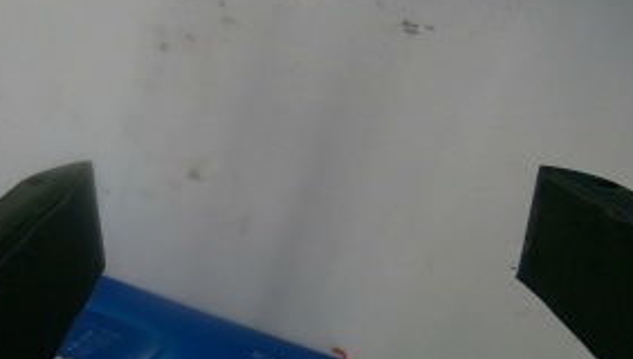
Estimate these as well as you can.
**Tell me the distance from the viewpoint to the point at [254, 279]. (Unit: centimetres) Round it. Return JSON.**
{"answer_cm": 29}

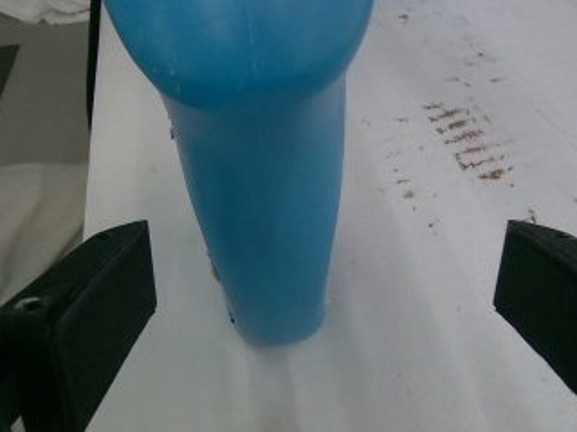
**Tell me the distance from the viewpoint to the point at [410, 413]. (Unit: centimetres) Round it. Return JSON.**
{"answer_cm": 16}

